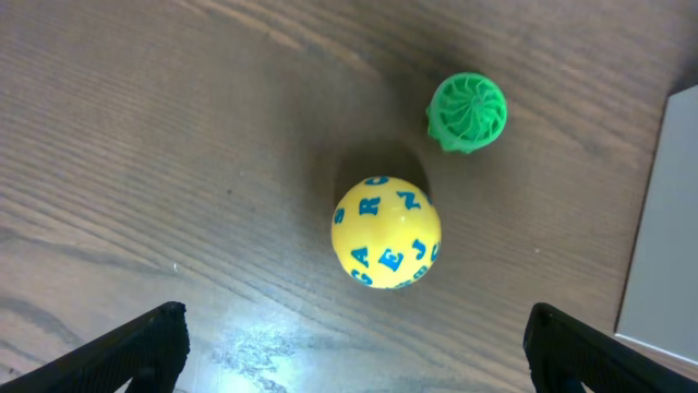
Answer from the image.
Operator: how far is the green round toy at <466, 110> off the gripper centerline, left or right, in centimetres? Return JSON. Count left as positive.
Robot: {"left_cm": -7.6}
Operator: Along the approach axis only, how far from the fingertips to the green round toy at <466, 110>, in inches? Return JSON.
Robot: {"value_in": 6.4}
